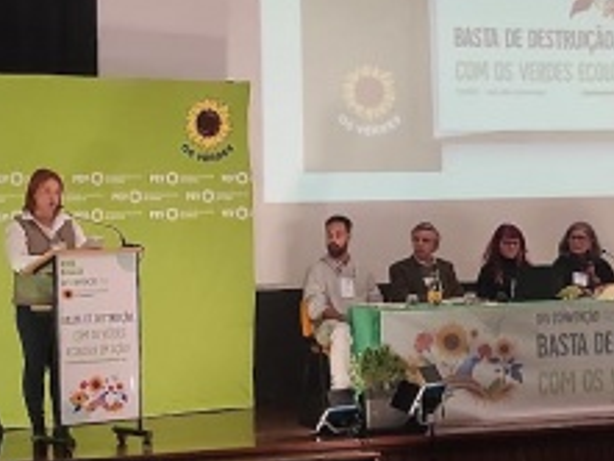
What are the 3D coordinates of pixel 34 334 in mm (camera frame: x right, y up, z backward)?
(-1268, -487, -8487)

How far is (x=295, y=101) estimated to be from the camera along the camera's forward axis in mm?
10292

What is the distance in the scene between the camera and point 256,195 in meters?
10.2

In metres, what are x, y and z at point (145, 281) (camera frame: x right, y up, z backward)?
(-0.85, -0.27, -9.58)

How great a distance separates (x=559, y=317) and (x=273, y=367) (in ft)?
8.18

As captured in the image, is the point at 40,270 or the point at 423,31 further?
the point at 423,31

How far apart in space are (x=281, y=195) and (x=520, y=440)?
8.83 feet

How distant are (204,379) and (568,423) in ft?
7.65

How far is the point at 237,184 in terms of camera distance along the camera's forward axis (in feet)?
32.0

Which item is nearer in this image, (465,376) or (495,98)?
(465,376)

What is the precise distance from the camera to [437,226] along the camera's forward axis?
10485 mm

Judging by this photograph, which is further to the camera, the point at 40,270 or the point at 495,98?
the point at 495,98

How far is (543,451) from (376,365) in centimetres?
90

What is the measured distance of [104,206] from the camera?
9.46 m

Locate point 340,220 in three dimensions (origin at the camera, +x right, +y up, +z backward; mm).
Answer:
(182, 53, -9554)

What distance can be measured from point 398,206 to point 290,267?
0.74m

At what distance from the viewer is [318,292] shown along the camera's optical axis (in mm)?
9489

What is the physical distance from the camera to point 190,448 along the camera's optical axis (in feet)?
25.9

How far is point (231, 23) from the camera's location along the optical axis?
33.4 ft

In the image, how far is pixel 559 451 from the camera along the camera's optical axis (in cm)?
821

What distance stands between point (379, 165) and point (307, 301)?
1.23m
